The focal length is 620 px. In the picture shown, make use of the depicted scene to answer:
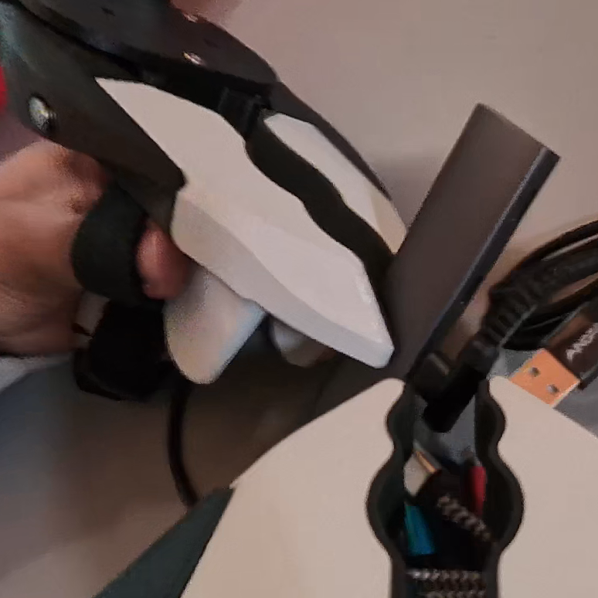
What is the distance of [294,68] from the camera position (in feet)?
0.97

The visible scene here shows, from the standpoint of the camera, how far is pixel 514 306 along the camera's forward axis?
0.14 m

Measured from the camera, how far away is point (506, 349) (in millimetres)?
176

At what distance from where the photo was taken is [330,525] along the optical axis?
86 millimetres

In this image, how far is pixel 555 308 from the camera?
156mm

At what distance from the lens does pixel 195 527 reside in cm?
8.9

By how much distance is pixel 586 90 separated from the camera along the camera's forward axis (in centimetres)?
20.9

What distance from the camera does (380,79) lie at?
0.26 meters
